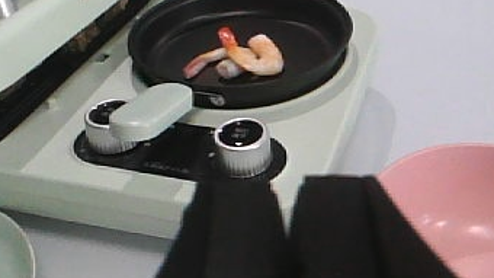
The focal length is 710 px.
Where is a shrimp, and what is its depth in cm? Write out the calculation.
Pixel: (263, 60)
Endpoints: (223, 47), (282, 59)
Size in pixels = sqrt((282 - 223)**2 + (59 - 47)**2) = 60 px
Real size ~ 4.3 cm
Depth = focal length * real size / size in pixels = 710 * 4.3 / 60 = 50.9 cm
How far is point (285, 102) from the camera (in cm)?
46.7
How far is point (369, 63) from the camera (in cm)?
51.8
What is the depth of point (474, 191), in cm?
42.8
